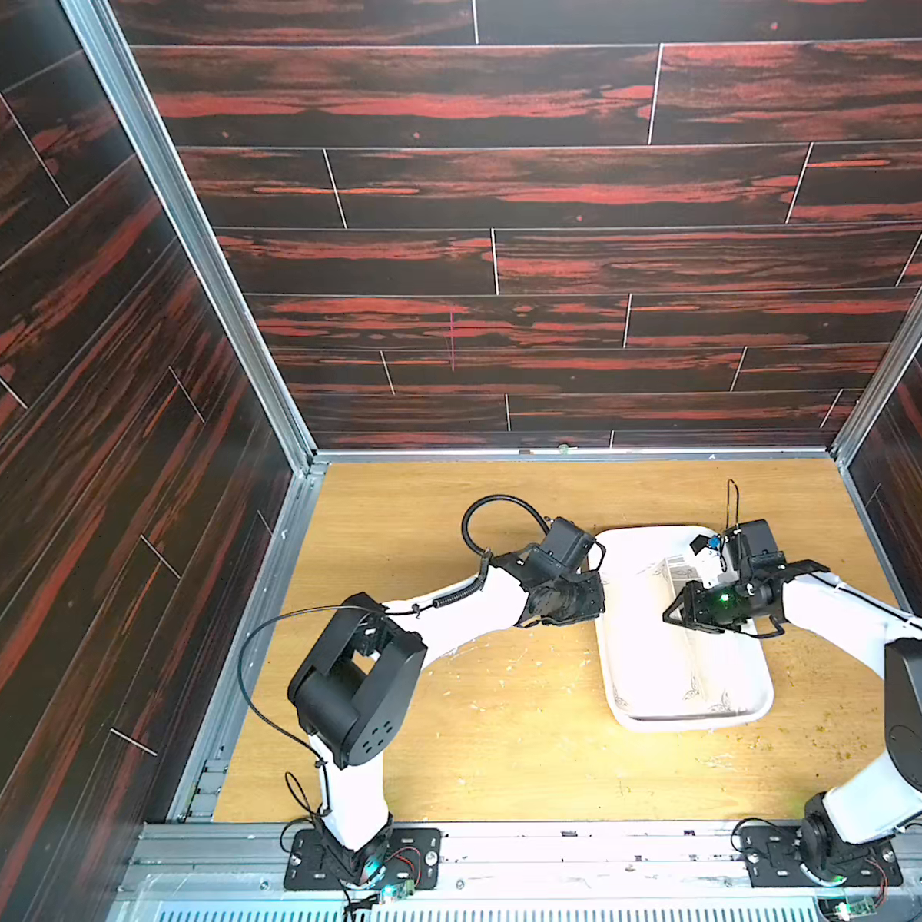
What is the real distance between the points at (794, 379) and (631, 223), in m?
0.470
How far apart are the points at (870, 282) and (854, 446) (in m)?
0.381
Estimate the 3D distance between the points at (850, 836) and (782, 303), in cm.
80.4
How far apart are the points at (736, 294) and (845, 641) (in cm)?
63.2
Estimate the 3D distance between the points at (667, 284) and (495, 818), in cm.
86.4
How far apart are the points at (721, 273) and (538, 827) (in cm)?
89.6
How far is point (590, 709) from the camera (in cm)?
88.4
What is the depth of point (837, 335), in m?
1.020
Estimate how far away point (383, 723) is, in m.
0.494
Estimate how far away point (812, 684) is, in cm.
90.8
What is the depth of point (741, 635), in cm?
78.5
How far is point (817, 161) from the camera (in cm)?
80.0
